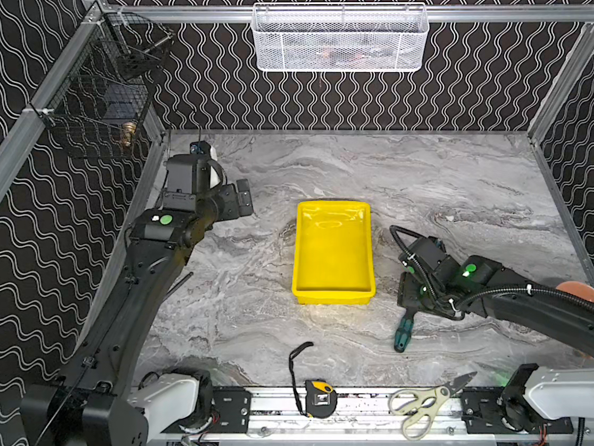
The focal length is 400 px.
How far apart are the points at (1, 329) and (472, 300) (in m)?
0.77
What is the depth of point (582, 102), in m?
1.05
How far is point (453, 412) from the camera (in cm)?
76.8
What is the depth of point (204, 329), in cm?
85.9
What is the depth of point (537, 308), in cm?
51.9
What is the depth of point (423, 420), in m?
0.75
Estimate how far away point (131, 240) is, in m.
0.52
